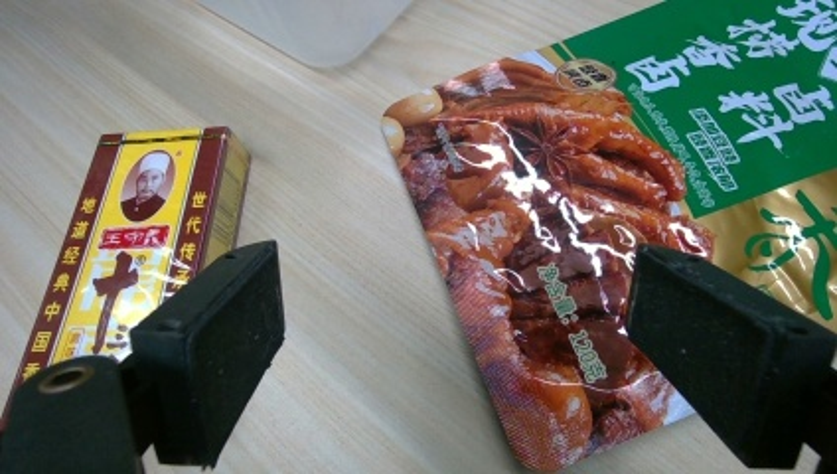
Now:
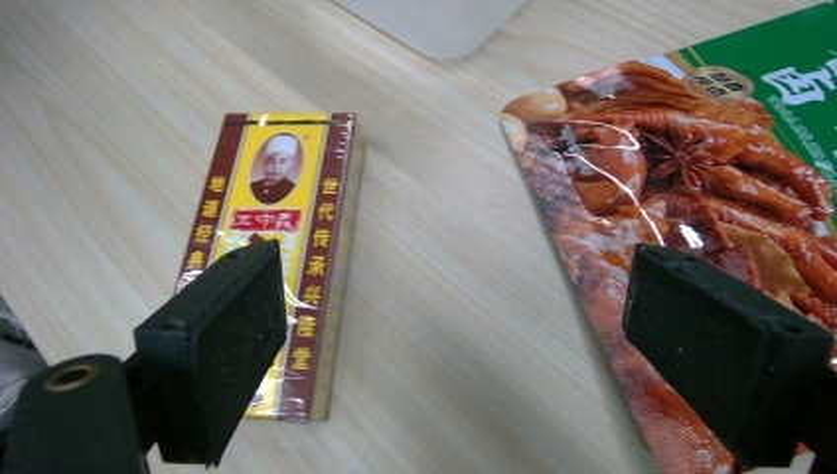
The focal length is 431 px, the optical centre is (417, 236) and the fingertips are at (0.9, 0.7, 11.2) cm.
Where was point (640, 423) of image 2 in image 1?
[501, 413]
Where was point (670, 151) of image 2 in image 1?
[536, 143]
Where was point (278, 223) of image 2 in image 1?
[145, 240]
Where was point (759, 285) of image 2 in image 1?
[617, 268]
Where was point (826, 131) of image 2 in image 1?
[680, 115]
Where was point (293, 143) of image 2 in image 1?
[165, 159]
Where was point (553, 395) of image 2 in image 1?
[424, 392]
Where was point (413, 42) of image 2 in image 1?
[298, 54]
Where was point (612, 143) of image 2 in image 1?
[483, 138]
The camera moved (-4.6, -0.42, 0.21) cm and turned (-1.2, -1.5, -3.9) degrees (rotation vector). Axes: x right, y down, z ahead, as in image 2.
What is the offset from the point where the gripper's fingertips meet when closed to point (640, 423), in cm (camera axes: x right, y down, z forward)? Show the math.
Match in image 1: (501, 413)
Lens distortion: small
Without the rotation = (501, 413) rotated by (1.2, 1.5, 3.9) degrees = (500, 409)
Shift in x = 500 − 640 = -140 px
Pixels from centre = 500 − 417 = 83 px
Depth = (focal length × move right − pixels from centre × move ahead) ÷ shift = (431 × (-4.6) − 83 × 0.21) ÷ (-140) = (-1982.6 − 17.43) ÷ (-140) = -2000.03 ÷ (-140) = 14.3 cm
Right of the camera = (x − centre x) × depth ÷ focal length = (640 − 417) × 14.3 ÷ 431 = 7.4 cm
Down from the camera = (y − centre y) × depth ÷ focal length = (423 − 236) × 14.3 ÷ 431 = 6.2 cm
From the fingertips = (right, down, depth) − fingertips = (7.4, 6.2, 14.3) − (0.9, 0.7, 11.2) = (6.5, 5.5, 3.1) cm
If I closed now, would that point be between the fingertips? no
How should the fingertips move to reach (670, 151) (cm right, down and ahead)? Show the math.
Match in image 1: (536, 143)
Lens distortion: small
Without the rotation = (536, 143) rotated by (1.2, 1.5, 3.9) degrees = (555, 142)
Shift in x = 555 − 670 = -115 px
Pixels from centre = 555 − 417 = 138 px
Depth = (focal length × move right − pixels from centre × move ahead) ÷ shift = (431 × (-4.6) − 138 × 0.21) ÷ (-115) = (-1982.6 − 28.98) ÷ (-115) = -2011.58 ÷ (-115) = 17.5 cm
Right of the camera = (x − centre x) × depth ÷ focal length = (670 − 417) × 17.5 ÷ 431 = 10.3 cm
Down from the camera = (y − centre y) × depth ÷ focal length = (151 − 236) × 17.5 ÷ 431 = -3.5 cm
From the fingertips = (right, down, depth) − fingertips = (10.3, -3.5, 17.5) − (0.9, 0.7, 11.2) = (9.4, -4.2, 6.3) cm
If I closed now, would that point be between the fingertips? no
